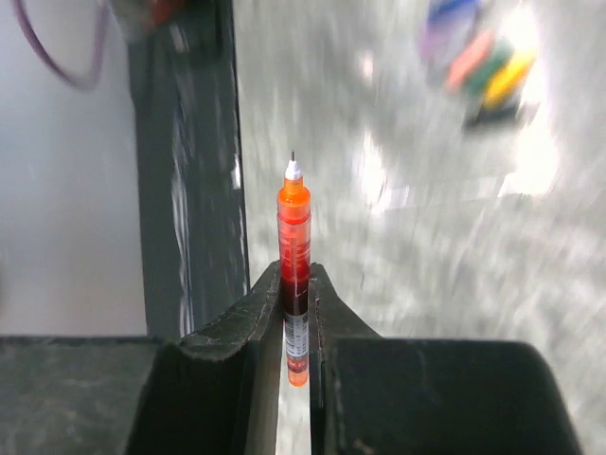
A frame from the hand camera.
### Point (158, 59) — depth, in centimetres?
around 35.7 cm

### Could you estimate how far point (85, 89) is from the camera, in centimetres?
around 40.3 cm

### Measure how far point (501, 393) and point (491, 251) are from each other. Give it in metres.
around 0.230 m

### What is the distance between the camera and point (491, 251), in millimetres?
around 237 mm

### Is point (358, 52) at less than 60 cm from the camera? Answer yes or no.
yes

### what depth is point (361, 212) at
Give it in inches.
around 10.8 in

